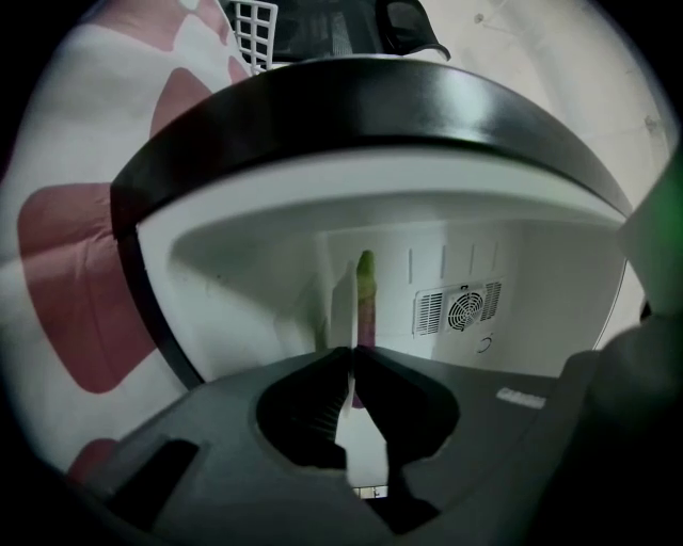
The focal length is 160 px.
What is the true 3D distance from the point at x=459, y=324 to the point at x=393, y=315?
15.0 centimetres
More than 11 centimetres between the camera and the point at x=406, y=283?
yes
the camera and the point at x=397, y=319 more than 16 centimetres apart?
yes
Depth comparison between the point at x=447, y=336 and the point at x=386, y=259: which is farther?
the point at x=447, y=336
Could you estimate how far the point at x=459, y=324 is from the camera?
27.6 centimetres
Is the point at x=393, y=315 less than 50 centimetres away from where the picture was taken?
yes
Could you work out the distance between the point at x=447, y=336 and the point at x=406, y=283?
16.4 centimetres
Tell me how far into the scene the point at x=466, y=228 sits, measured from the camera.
22.0 centimetres
